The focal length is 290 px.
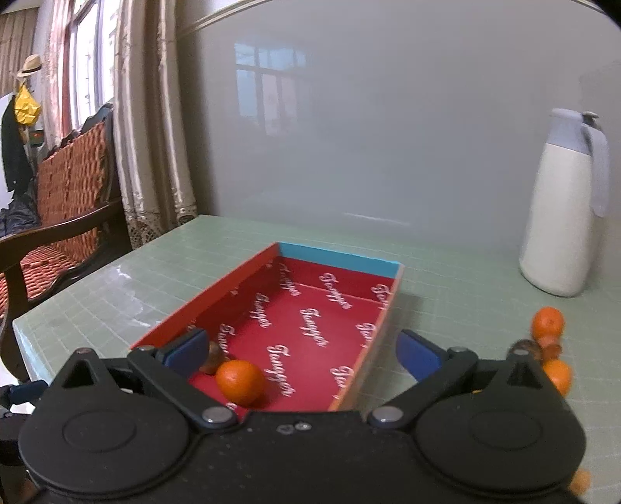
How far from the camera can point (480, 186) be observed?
0.399 metres

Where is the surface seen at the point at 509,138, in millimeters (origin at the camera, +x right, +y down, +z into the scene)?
(325, -201, 338)

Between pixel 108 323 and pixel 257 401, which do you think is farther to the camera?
pixel 108 323

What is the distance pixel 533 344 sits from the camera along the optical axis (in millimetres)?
200

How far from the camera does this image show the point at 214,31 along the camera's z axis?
0.500m

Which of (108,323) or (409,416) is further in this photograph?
(108,323)

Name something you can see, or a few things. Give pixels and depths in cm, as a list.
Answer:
- box (311, 330): 29.2 cm

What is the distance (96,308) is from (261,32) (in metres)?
0.604

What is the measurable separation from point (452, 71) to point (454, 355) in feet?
1.520

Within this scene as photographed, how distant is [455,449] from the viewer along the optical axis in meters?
0.041

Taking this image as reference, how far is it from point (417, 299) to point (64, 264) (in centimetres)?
120.1

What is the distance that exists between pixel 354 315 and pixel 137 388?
0.259 meters

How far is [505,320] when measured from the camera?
0.896ft

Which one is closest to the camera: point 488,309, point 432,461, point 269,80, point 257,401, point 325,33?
point 432,461

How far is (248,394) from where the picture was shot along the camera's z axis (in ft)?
0.643

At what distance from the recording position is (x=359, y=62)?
40.6cm

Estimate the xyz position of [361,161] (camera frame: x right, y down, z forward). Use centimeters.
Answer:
(10.4, -18.6, 49.1)

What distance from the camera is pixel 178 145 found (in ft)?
2.027
